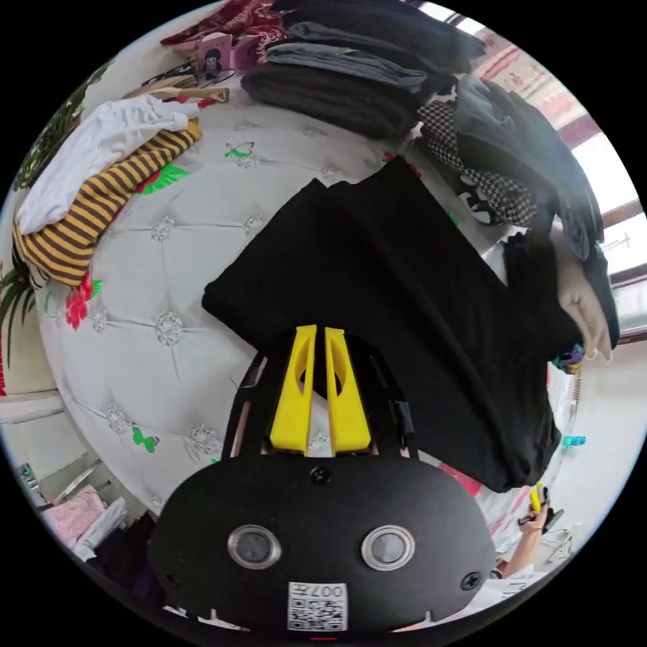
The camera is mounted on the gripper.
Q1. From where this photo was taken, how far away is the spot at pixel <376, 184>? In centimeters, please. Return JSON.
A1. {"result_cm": 22.5}

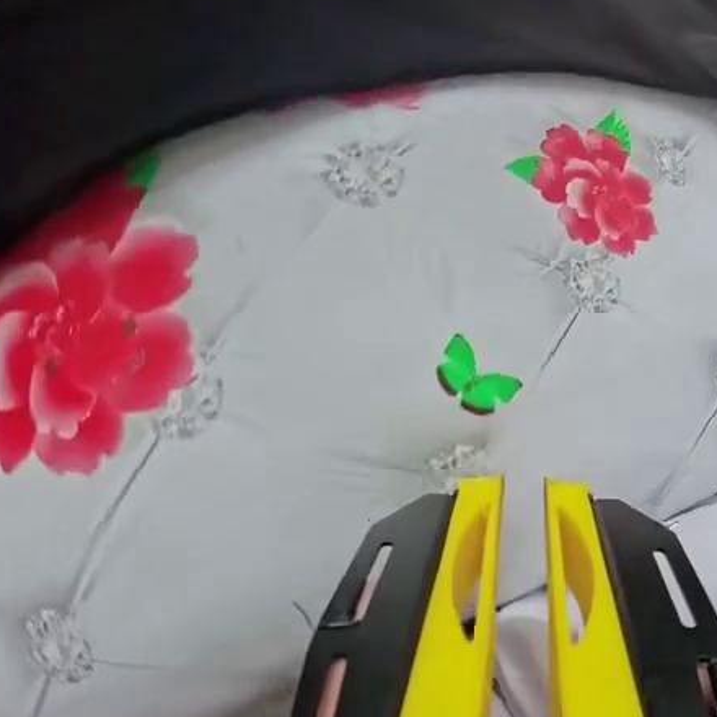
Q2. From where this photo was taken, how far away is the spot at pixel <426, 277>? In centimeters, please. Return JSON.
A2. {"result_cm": 20.9}

